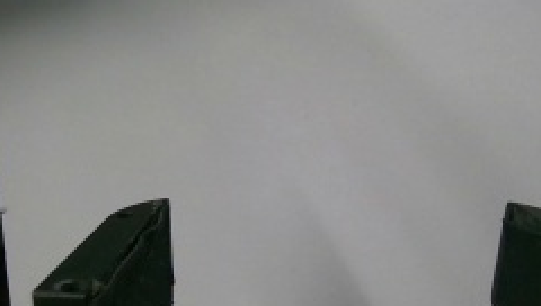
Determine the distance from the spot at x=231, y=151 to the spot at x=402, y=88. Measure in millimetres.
85mm

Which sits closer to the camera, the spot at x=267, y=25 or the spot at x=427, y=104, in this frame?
the spot at x=427, y=104

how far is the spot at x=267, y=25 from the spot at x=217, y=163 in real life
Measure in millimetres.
100mm

